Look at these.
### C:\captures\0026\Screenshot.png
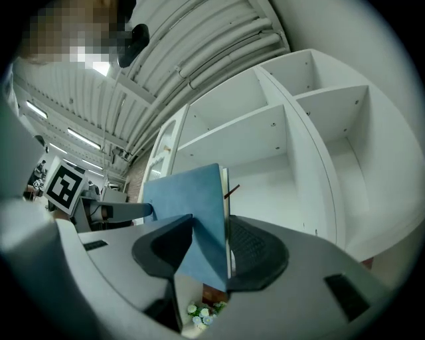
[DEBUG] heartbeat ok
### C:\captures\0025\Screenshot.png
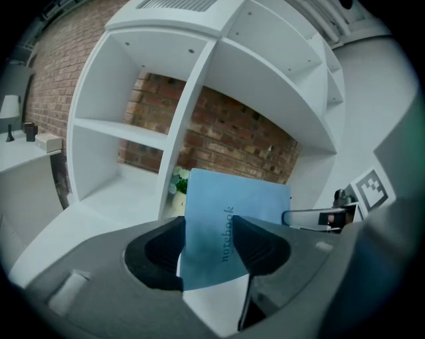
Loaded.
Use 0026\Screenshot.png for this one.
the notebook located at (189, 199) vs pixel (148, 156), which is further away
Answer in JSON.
{"value": "pixel (148, 156)"}

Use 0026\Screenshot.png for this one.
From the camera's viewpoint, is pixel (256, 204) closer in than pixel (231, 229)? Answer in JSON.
{"value": false}

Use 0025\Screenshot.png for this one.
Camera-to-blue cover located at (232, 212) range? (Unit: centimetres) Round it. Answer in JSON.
{"value_cm": 10}

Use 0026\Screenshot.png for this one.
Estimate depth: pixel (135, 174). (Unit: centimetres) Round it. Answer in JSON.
{"value_cm": 208}

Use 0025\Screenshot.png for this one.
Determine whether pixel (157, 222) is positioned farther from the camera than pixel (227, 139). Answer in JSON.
{"value": false}

